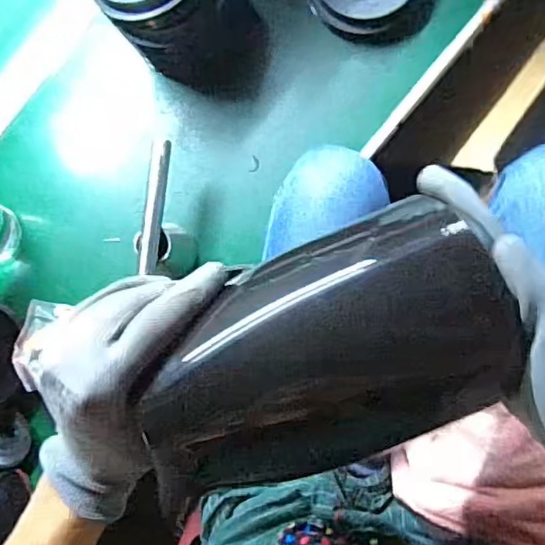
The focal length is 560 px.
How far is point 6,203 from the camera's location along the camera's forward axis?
0.648 m

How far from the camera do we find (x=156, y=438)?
29.1cm

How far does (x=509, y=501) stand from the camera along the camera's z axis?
1.473ft

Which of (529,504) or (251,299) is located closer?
(251,299)

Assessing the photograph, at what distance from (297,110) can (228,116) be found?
0.079m

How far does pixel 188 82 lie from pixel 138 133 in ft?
0.452

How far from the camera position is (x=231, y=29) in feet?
1.966

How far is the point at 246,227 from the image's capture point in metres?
0.619

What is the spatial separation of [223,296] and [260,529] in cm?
27.0

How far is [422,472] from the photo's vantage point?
51.5 cm

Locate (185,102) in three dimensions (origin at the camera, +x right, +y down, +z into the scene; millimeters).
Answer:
(-90, -176, 614)

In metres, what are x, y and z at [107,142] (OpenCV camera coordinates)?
(-0.200, -0.155, 0.710)

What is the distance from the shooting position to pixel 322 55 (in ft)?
2.074

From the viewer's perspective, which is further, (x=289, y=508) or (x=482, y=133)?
(x=482, y=133)

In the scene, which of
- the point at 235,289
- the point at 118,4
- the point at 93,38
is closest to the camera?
the point at 235,289

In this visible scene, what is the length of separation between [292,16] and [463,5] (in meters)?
0.185

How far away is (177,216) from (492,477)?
1.314 feet

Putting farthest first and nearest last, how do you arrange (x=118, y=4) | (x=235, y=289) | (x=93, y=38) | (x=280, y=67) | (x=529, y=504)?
(x=93, y=38) > (x=280, y=67) > (x=118, y=4) > (x=529, y=504) > (x=235, y=289)

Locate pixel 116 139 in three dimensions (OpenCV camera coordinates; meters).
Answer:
(-0.190, -0.160, 0.713)

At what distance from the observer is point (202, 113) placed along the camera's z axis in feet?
2.017

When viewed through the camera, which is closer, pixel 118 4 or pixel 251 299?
pixel 251 299

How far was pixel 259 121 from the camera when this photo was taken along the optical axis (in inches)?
24.79

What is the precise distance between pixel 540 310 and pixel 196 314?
0.550 ft
